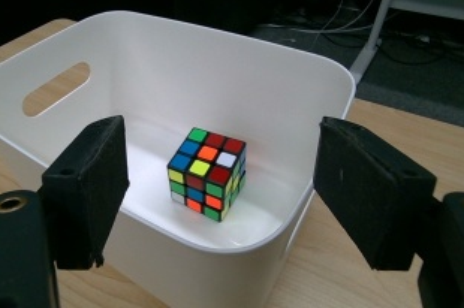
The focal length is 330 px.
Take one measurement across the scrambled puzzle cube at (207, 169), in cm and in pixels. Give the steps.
Actual size ≈ 7.6 cm
Endpoints: (190, 206), (224, 136)
Apparent size = √((224 - 190)² + (206 - 136)²) = 78 px
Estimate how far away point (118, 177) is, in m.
0.096
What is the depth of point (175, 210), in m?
0.328
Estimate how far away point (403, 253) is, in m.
0.073
